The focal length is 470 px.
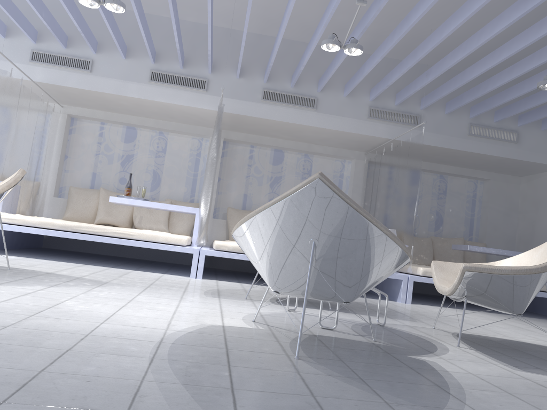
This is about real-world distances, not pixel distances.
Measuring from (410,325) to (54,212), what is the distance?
17.0ft

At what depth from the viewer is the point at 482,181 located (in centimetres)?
760

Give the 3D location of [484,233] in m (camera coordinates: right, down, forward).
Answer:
(3.29, 0.45, 7.40)

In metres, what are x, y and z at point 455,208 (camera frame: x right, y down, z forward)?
(2.89, 0.06, 7.52)

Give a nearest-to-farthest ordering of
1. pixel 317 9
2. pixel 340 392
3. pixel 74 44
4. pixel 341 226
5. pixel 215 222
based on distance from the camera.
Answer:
pixel 340 392
pixel 341 226
pixel 317 9
pixel 74 44
pixel 215 222

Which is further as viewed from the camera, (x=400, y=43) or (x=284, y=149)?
(x=284, y=149)

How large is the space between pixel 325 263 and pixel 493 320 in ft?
10.2

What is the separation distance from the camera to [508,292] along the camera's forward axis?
2.64m

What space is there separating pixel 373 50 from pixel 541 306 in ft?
12.9

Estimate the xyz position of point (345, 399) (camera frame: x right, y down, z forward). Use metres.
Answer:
(0.22, 0.58, 1.43)

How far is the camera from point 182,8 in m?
5.64

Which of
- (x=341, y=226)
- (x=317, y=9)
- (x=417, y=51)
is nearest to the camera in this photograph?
(x=341, y=226)

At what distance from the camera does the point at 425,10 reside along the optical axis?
3.82 meters

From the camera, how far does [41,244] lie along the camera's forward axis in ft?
21.1

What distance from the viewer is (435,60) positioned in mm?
6145

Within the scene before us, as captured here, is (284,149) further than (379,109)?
Yes

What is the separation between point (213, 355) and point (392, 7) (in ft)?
14.6

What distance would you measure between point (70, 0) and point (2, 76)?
3.36 ft

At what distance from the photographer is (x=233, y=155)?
7109 millimetres

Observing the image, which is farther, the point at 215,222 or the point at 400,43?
the point at 215,222

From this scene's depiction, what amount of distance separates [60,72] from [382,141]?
13.6 ft

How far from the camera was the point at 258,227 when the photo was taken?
7.01 feet

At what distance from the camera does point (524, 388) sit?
6.08 feet
